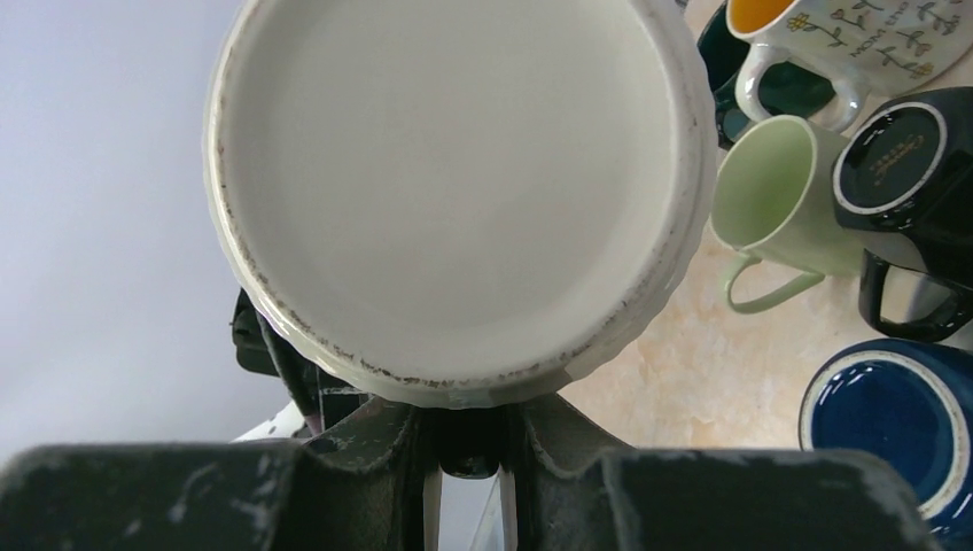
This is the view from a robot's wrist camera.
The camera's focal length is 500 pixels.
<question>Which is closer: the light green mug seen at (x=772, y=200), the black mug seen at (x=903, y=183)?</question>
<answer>Looks like the black mug.</answer>
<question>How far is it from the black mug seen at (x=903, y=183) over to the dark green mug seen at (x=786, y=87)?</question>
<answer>My estimate is 215 mm.</answer>
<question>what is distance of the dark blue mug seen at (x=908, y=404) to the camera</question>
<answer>Maybe 196 mm.</answer>
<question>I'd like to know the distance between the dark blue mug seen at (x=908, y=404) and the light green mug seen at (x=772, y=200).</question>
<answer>Estimated: 189 mm.</answer>
